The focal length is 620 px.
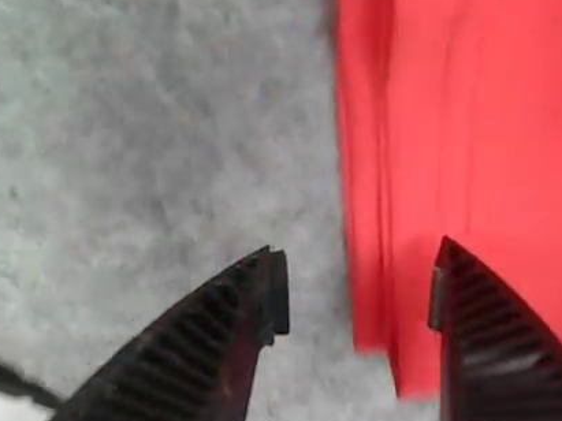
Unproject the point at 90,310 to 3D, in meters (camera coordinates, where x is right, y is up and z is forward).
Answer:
(-0.048, -0.026, 0.165)

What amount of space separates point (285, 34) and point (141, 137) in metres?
0.039

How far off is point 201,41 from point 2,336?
10.5cm

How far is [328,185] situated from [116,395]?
6.2 centimetres

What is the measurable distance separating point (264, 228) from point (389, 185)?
0.100ft

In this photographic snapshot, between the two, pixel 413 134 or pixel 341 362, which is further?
pixel 341 362

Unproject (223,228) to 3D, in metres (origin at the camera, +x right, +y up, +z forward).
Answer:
(-0.013, -0.004, 0.144)

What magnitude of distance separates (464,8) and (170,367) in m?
0.079

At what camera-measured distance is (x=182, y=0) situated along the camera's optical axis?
11.5 cm

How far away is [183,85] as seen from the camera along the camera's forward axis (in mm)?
125

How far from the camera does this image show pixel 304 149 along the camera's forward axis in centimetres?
12.9

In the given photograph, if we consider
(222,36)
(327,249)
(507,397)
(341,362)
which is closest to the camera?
(507,397)

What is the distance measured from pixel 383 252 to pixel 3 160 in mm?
87

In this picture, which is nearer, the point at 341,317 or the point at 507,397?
the point at 507,397

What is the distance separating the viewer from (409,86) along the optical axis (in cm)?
11.8

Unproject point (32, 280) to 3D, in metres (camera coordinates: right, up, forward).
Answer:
(-0.062, -0.017, 0.162)

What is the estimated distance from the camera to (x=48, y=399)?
0.608 feet

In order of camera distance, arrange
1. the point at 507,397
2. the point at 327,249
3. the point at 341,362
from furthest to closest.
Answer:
1. the point at 341,362
2. the point at 327,249
3. the point at 507,397

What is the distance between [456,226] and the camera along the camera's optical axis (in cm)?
13.5

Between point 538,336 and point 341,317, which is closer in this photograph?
point 538,336

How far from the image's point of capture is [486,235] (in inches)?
5.31

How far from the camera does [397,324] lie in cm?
15.1

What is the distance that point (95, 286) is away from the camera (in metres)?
0.160
